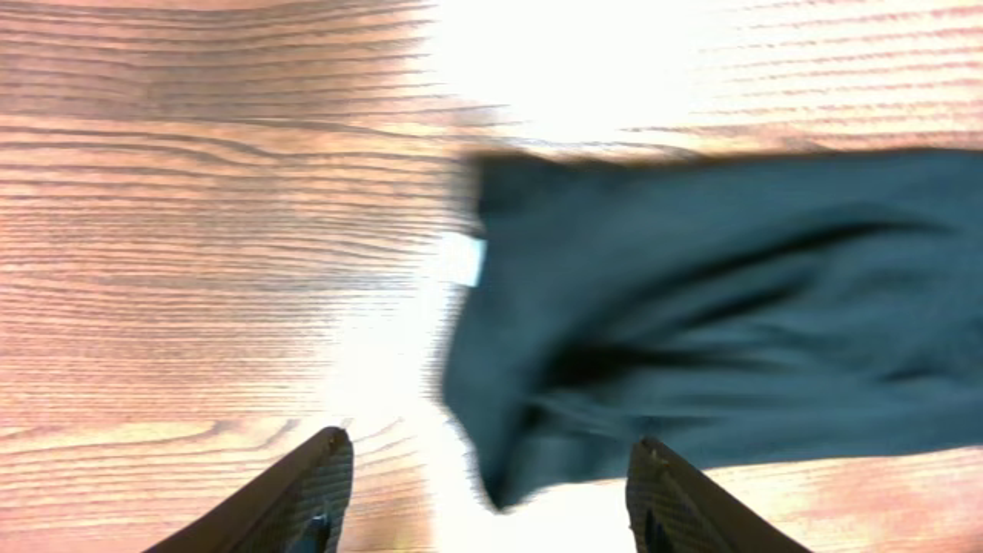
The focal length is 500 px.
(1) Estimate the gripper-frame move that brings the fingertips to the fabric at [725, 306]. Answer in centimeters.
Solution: Move the gripper 12.6 cm right, 6.0 cm down and 16.5 cm forward.
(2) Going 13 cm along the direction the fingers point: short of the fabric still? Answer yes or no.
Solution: Yes
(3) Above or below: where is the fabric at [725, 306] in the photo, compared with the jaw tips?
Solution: In the photo, the fabric at [725, 306] is above the jaw tips.
